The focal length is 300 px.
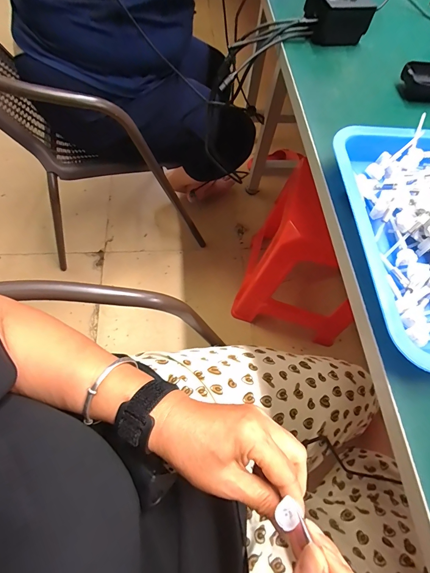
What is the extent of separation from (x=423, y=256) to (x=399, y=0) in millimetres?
556

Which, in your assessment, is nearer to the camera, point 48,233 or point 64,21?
point 64,21

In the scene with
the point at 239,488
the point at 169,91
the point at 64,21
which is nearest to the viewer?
the point at 239,488

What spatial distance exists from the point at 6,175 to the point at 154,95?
1.017 metres

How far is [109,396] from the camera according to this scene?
0.869ft

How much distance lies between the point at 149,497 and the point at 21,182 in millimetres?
1443

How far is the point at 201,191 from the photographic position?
1188 millimetres

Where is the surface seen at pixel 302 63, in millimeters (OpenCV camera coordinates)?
(124, -317, 413)

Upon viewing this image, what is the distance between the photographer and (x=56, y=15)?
1.701 feet

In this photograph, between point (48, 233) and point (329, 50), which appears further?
point (48, 233)

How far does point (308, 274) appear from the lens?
1.089 meters

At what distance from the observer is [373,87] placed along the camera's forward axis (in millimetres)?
409

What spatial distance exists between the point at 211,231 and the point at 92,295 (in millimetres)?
839

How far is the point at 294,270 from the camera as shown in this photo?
3.646ft

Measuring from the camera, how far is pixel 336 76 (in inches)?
16.23

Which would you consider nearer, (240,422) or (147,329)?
(240,422)

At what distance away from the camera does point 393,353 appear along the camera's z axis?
9.98 inches

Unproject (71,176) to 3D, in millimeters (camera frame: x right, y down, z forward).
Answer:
(-374, -287, 784)

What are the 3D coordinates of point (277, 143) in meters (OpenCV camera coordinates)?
(0.286, -0.649, 1.331)

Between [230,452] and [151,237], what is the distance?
103.8 cm

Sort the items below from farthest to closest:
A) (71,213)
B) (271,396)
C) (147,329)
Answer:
(71,213), (147,329), (271,396)

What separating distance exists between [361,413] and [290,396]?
148 millimetres

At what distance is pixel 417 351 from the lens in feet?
0.760
